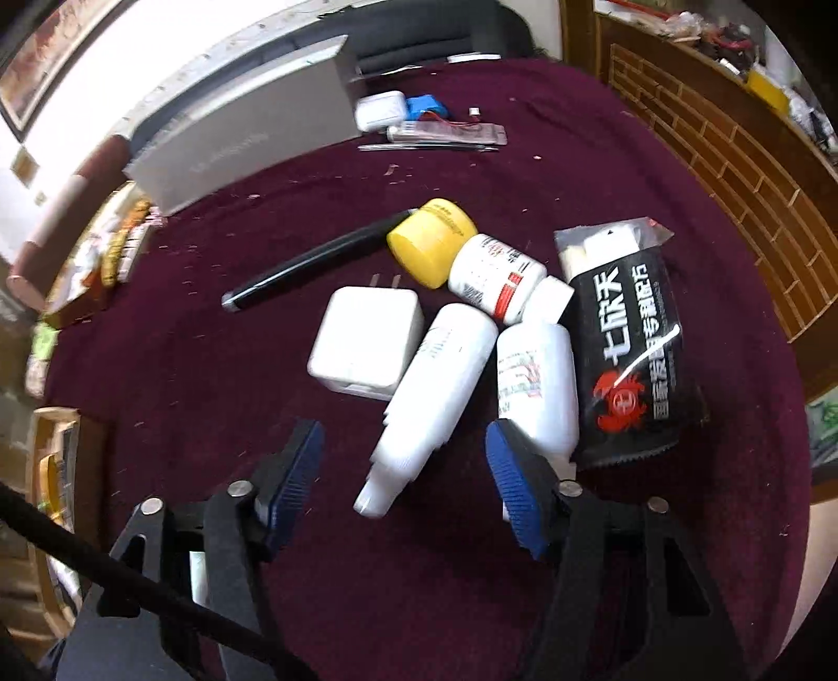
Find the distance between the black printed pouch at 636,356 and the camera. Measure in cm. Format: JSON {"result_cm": 10.7}
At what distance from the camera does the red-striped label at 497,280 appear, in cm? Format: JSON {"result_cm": 14.1}
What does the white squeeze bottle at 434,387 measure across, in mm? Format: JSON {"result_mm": 28}
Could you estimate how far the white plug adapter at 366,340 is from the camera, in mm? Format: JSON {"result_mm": 150}
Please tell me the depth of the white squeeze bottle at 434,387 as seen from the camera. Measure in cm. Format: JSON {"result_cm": 12.6}
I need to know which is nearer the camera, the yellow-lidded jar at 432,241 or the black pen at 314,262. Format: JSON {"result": "yellow-lidded jar"}
